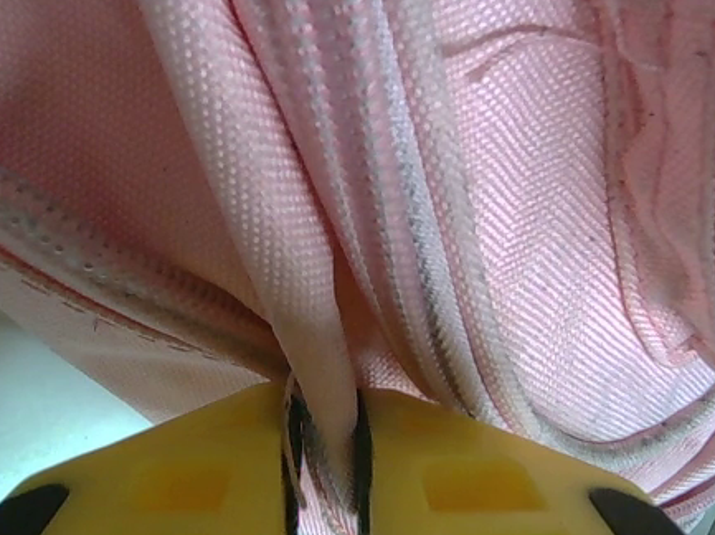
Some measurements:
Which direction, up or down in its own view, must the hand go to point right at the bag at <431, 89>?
up

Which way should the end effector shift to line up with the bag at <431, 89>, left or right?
right

